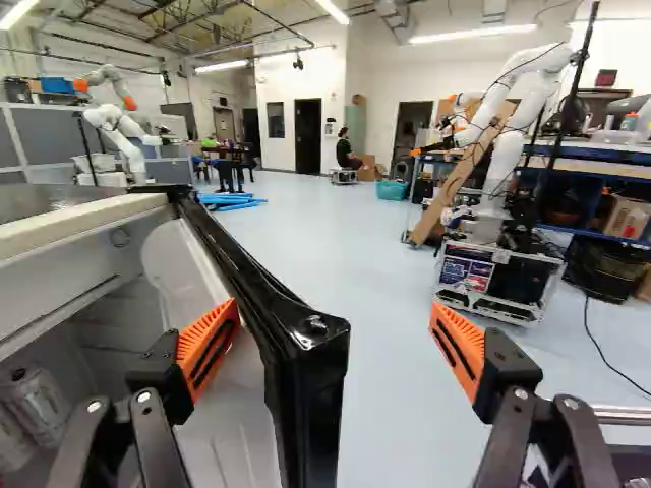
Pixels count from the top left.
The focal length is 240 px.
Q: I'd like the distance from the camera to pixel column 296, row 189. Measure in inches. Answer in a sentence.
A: The range from the camera to pixel column 296, row 189 is 206.8 inches.
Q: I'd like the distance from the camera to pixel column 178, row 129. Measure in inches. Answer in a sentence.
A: The range from the camera to pixel column 178, row 129 is 127.3 inches.
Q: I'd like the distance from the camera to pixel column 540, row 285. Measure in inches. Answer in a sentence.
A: The range from the camera to pixel column 540, row 285 is 48.9 inches.
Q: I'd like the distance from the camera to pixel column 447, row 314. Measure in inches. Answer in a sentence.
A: The range from the camera to pixel column 447, row 314 is 6.1 inches.
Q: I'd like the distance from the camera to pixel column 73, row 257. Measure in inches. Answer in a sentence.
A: The range from the camera to pixel column 73, row 257 is 14.3 inches.
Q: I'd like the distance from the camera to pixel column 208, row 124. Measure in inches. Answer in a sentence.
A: The range from the camera to pixel column 208, row 124 is 272.7 inches.
